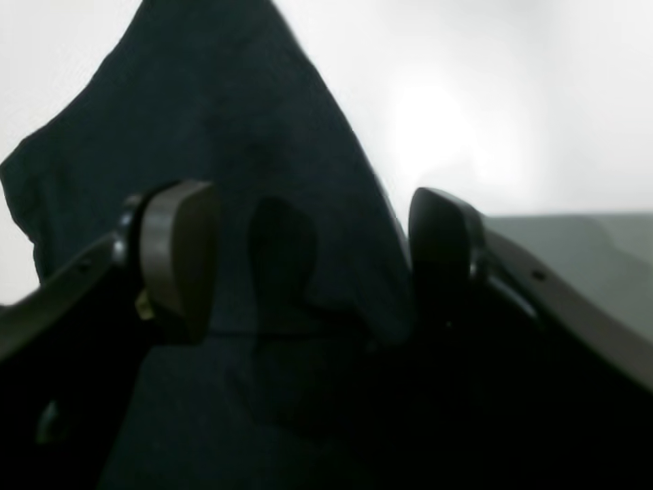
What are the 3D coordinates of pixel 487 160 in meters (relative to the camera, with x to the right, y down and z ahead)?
(0.047, -0.025, 0.112)

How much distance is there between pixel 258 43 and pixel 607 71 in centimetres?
10.3

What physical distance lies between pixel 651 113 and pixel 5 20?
0.298 m

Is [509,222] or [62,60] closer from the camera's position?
[509,222]

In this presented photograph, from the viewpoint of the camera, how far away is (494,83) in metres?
0.110

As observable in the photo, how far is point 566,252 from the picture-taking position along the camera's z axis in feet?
0.351

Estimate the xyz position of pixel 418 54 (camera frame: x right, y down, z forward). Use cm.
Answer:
(2.8, -5.9, 11.7)

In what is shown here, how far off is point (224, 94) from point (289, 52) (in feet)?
0.088

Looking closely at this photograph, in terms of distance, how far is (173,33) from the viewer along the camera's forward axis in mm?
136

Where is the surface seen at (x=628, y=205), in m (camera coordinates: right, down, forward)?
(0.079, -0.010, 0.101)

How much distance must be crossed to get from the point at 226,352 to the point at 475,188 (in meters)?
0.103

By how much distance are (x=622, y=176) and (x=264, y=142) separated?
0.102 m

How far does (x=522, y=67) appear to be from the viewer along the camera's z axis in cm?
10.7

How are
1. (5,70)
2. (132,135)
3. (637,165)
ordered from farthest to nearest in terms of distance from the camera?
(5,70), (132,135), (637,165)

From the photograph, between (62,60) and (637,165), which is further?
(62,60)

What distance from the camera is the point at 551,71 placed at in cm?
10.4

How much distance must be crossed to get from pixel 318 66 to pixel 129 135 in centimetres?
8.2

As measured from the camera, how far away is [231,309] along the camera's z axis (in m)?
0.135

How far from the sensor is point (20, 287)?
8.79 inches

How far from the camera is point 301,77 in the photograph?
0.125 meters

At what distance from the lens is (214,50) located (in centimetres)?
12.9

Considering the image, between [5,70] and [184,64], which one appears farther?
[5,70]

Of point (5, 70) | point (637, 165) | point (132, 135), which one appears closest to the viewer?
point (637, 165)
